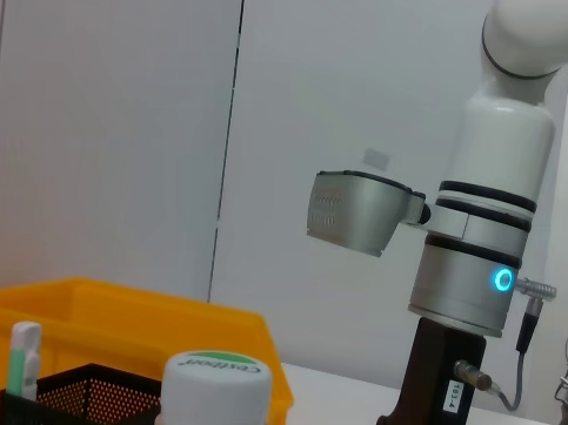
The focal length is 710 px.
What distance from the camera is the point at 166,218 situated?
2.657ft

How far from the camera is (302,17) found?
0.891 m

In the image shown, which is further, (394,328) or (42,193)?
(394,328)

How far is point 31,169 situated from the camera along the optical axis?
0.599 m

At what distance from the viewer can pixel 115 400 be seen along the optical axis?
0.423 meters

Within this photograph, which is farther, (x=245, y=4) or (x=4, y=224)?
(x=245, y=4)

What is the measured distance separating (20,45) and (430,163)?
1.551ft

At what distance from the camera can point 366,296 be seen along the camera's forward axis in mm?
863

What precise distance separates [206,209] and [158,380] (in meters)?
0.492

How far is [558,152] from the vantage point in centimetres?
80.8

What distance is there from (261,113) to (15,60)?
386 mm

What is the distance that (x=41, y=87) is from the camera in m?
0.600

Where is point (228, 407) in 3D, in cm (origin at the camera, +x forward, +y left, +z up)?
(19.9, 1.5, -5.4)

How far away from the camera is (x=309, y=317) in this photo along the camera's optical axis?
88.3 centimetres

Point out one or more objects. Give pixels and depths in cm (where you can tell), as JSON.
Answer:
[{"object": "bin", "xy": [92, 323]}, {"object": "white cap", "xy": [214, 383], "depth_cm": 19.9}]

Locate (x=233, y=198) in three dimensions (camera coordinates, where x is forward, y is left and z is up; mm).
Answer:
(919, 65, 17)

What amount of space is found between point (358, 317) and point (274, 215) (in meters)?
0.163

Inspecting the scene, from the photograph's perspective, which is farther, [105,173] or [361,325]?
[361,325]
